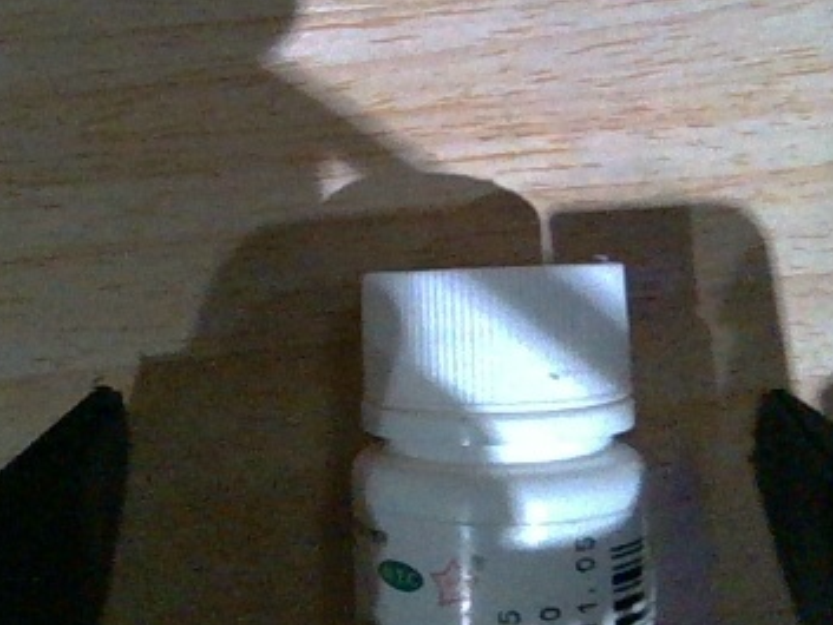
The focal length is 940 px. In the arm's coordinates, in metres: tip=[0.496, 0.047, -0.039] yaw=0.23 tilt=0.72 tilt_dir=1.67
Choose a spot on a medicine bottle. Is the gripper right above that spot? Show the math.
Medicine bottle: at (501, 562)
Where the gripper would land: (435, 426)
Gap right in the image ≈ 0.003 m
Gap up in the image ≈ -0.011 m
Image right, in the arm's axes = (cos(yaw), sin(yaw)) = (cos(0.23), sin(0.23)) = (0.974, 0.228)
Image up, in the arm's axes = (-sin(yaw), cos(yaw)) = (-0.228, 0.974)
Move = gap right × image right + gap up × image up = 0.003 × (0.974, 0.228) + (-0.011) × (-0.228, 0.974) = (0.005, -0.010) m
New position = tip + move = (0.496, 0.047) + (0.005, -0.010) = (0.501, 0.037) m
Distance to move = √(0.005² + (-0.010)²) = 0.011 m
Lined up (within 0.02 m)? 0.011 < 0.02, so yes
